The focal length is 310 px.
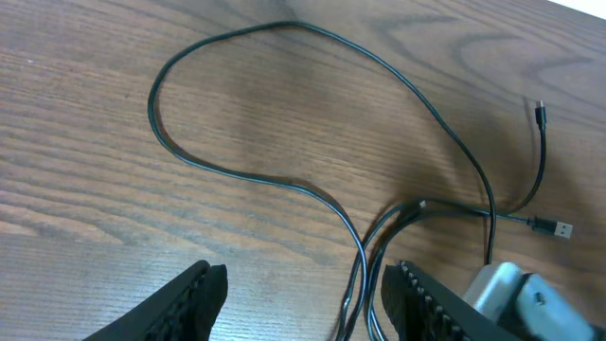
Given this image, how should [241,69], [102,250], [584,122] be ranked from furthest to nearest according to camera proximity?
1. [584,122]
2. [241,69]
3. [102,250]

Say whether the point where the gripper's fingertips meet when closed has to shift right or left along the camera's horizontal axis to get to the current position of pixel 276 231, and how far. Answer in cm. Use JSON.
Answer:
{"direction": "left", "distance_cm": 2.4}

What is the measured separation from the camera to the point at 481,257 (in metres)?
0.318

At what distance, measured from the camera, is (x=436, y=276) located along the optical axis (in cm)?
30.4

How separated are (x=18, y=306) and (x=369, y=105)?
333mm

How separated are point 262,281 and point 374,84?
21.9 centimetres

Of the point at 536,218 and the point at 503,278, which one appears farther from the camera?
the point at 536,218

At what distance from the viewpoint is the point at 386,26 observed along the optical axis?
32.7cm

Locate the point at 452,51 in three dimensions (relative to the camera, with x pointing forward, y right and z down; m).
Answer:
(0.343, 0.164, -0.134)

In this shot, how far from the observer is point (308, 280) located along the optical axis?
275 millimetres

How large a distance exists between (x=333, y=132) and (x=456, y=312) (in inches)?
9.57

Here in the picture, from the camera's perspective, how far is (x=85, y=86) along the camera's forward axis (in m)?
0.253

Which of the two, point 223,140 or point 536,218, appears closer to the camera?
point 223,140

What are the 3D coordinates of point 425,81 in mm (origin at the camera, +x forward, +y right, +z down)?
(329, 129, -95)

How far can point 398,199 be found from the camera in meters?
0.305

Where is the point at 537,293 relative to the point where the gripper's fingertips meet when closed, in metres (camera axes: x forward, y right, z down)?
(0.059, 0.118, 0.028)

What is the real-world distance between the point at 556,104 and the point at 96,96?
492 millimetres

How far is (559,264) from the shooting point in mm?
340

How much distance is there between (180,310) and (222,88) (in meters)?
0.243

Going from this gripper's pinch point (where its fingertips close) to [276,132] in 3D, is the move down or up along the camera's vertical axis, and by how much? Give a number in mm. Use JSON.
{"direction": "up", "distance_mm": 69}

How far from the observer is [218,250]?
0.856ft

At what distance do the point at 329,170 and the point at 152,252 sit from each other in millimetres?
166

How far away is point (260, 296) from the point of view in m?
0.264

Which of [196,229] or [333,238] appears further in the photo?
[333,238]

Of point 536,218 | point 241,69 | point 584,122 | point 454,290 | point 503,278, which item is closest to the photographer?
point 503,278

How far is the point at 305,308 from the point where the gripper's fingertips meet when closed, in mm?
197

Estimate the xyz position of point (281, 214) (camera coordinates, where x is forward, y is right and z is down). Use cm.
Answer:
(27.7, -2.1, 3.9)
